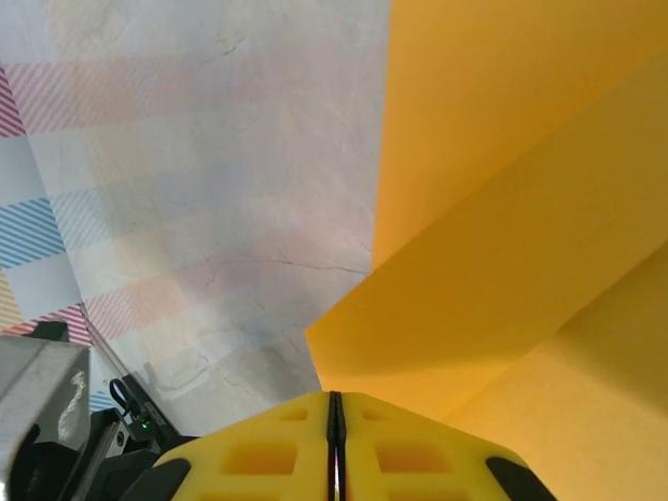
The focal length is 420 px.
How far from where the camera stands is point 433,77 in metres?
0.10

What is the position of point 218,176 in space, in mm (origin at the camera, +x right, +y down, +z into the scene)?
(-51, -33, 187)

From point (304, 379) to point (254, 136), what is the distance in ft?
0.35

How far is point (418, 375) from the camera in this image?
0.351 ft

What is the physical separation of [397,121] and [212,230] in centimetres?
12.9

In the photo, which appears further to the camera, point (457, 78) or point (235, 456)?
point (457, 78)

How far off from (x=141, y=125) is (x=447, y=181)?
0.642 ft

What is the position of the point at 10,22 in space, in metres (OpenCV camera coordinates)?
(-0.301, -0.212, 0.389)

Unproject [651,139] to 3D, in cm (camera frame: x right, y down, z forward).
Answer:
(5.0, -1.7, 6.6)

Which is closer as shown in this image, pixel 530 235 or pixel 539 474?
pixel 530 235

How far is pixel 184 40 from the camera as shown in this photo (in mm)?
171

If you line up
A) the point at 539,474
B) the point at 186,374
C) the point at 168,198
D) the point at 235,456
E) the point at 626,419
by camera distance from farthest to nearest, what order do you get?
the point at 186,374 → the point at 168,198 → the point at 539,474 → the point at 626,419 → the point at 235,456

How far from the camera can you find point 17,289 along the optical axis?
586 millimetres

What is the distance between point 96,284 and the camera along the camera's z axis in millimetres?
494

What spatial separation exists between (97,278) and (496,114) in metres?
0.50

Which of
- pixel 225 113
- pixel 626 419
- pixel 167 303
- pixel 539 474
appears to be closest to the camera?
pixel 626 419

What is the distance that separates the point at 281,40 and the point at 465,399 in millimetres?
118

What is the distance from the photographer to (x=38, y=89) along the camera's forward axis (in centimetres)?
39.9

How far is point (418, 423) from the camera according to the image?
73 millimetres

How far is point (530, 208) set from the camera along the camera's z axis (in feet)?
0.27

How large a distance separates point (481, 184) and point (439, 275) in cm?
2.3

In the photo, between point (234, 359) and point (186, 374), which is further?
point (186, 374)

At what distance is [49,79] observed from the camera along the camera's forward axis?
0.35 m
